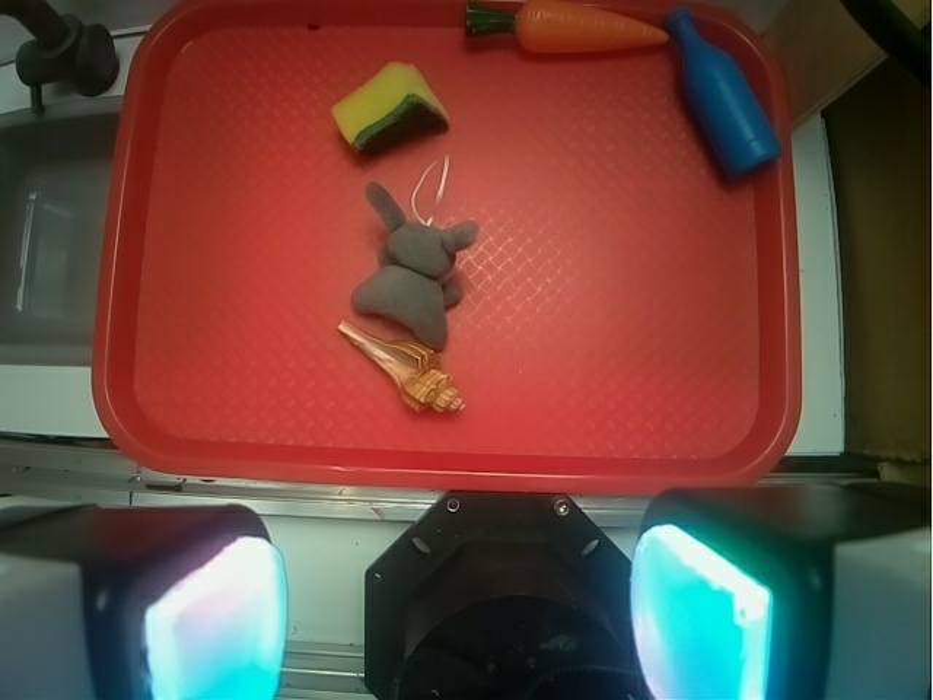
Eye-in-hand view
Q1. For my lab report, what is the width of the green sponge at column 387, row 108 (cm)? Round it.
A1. 4 centimeters

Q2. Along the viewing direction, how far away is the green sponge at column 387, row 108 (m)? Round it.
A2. 0.26 meters

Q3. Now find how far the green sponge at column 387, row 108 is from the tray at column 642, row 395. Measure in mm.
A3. 215 millimeters

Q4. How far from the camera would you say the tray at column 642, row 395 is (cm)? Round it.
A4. 28 centimeters

